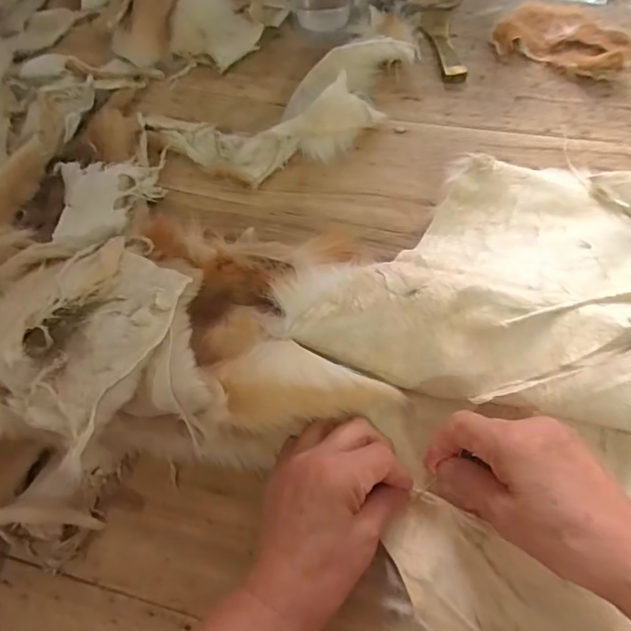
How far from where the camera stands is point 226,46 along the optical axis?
511 millimetres

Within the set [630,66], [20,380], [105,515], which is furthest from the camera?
[630,66]

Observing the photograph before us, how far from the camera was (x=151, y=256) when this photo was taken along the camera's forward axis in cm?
38.7

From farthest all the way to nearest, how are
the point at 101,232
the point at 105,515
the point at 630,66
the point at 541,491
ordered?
the point at 630,66, the point at 101,232, the point at 105,515, the point at 541,491

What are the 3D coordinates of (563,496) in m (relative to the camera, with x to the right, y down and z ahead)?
(0.126, 0.092, 0.263)

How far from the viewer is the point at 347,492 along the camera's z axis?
278 mm

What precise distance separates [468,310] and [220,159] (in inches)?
10.01

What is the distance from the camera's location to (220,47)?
0.510 meters

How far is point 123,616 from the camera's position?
1.083ft

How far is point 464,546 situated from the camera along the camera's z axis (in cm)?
32.5

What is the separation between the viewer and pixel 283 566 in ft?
0.886

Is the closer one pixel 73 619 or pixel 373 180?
pixel 73 619

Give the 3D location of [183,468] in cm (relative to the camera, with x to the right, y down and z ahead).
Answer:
(-9.3, 10.7, 36.1)

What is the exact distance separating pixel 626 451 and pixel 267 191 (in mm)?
336

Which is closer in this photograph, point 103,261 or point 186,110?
point 103,261

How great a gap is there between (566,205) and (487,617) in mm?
310

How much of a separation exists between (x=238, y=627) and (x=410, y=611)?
0.110 m

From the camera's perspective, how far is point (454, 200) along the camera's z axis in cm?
41.9

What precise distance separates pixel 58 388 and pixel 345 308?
192 millimetres

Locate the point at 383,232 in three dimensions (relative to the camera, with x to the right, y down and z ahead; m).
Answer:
(0.056, -0.069, 0.430)

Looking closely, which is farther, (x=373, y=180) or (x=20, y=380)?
(x=373, y=180)

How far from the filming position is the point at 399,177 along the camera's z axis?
452mm

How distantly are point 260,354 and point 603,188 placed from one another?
0.310 m
